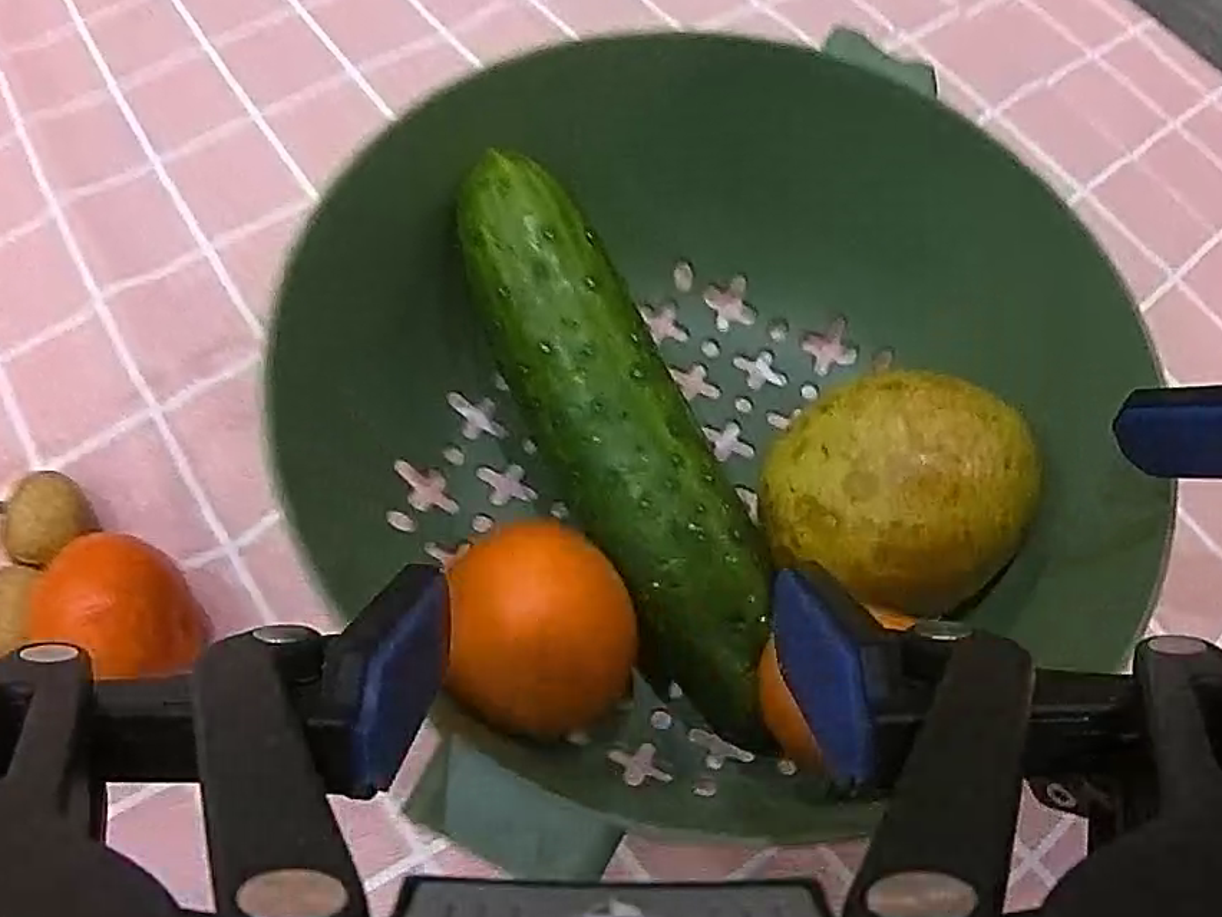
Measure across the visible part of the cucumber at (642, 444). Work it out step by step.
True span ≈ 3.6 cm
Edges: (556, 488), (697, 417)
Span in pixels = √((697 - 556)² + (488 - 417)²) = 158 px
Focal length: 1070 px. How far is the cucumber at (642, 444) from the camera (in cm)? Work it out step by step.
Distance = focal length · true span / span in pixels = 1070 · 3.6 / 158 = 24.4 cm
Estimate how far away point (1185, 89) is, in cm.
40.9
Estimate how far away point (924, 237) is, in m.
0.28
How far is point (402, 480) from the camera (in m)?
0.26
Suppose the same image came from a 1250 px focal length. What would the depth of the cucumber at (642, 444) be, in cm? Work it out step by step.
Distance = focal length · true span / span in pixels = 1250 · 3.6 / 158 = 28.5 cm
